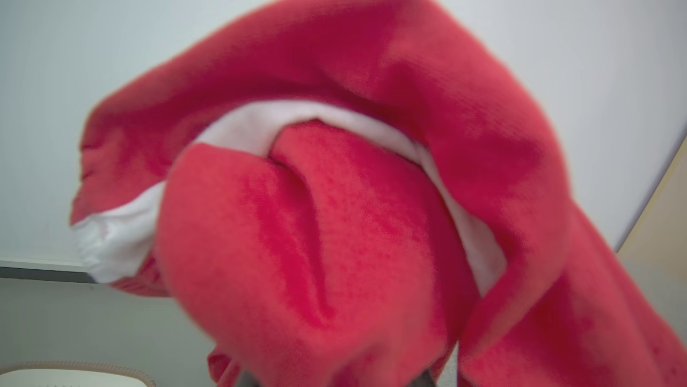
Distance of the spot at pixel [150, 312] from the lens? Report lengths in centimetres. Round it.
73 centimetres
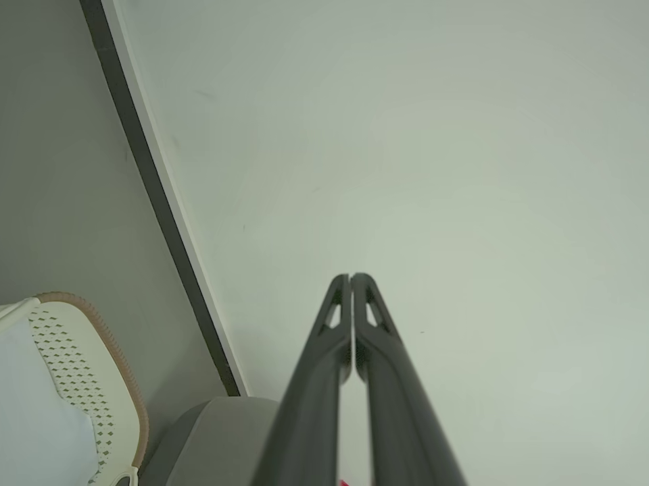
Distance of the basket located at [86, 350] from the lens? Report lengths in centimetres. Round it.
44 centimetres
